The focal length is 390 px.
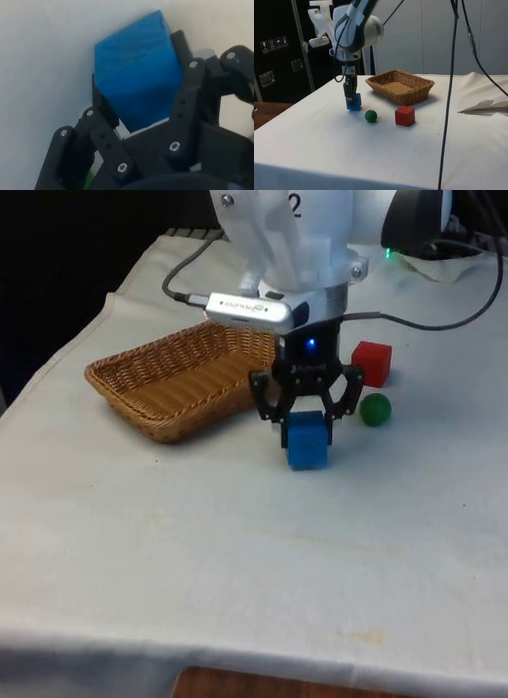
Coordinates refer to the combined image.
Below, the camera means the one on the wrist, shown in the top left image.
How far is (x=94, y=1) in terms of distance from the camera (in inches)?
10.40

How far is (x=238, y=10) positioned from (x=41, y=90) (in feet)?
0.50

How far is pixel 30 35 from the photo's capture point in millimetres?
275

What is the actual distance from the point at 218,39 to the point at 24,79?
143 millimetres

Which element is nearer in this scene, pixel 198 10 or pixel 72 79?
pixel 198 10

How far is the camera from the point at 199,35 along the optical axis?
0.28m

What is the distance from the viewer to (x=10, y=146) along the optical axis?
0.33 m

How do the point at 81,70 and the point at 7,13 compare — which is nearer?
the point at 7,13

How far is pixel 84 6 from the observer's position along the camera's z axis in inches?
10.46

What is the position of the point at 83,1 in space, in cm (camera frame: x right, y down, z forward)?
(-2.9, -6.1, 26.4)

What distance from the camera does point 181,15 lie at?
27.4cm

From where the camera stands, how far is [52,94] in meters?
0.30

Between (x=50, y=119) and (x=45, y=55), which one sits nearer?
(x=45, y=55)

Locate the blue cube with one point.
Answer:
(138, 74)

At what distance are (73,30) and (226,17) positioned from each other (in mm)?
104

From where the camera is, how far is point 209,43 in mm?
288

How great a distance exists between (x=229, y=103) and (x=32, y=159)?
0.17 m

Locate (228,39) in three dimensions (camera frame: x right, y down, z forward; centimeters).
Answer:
(7.0, -3.8, 28.7)
